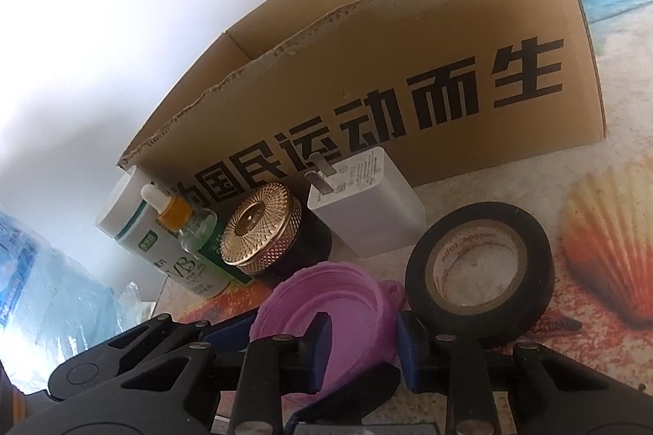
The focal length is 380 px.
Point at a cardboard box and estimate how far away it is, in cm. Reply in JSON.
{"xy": [439, 44], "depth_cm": 13.6}
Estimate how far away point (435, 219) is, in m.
0.195
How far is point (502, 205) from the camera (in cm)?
15.9
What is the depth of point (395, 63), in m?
0.147
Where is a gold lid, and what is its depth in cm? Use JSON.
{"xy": [262, 227], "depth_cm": 19.7}
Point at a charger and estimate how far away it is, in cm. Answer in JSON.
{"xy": [363, 197], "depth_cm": 16.9}
